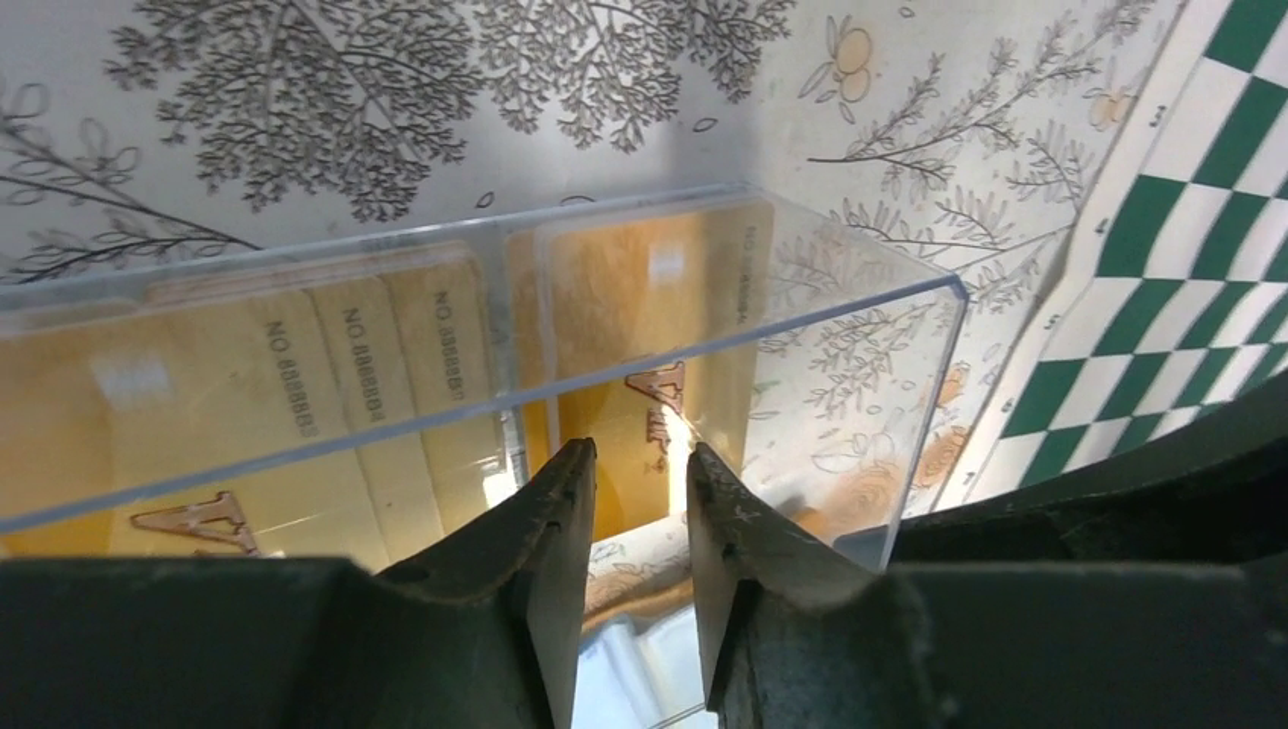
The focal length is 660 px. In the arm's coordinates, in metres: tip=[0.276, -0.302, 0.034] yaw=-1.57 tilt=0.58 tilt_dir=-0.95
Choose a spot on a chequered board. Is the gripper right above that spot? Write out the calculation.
Chequered board: at (1168, 340)
Where the gripper would land: (624, 437)
Gap right in the image ≈ 0.285 m
Gap up in the image ≈ -0.051 m (measured in the arm's xy plane; from this camera angle, the point appears above the landing spot)
Image right, in the arm's axes = (cos(yaw), sin(yaw)) = (cos(-1.57), sin(-1.57)) = (0.001, -1.000)
Image up, in the arm's axes = (-sin(yaw), cos(yaw)) = (1.000, 0.001)
Move = gap right · image right + gap up · image up = 0.285 · (0.001, -1.000) + (-0.051) · (1.000, 0.001) = (-0.051, -0.285) m
New position = tip + move = (0.276, -0.302) + (-0.051, -0.285) = (0.225, -0.587) m
Distance to move = √((-0.051)² + (-0.285)²) = 0.290 m
Lined up (within 0.02 m)? 0.290 ≥ 0.02, so no
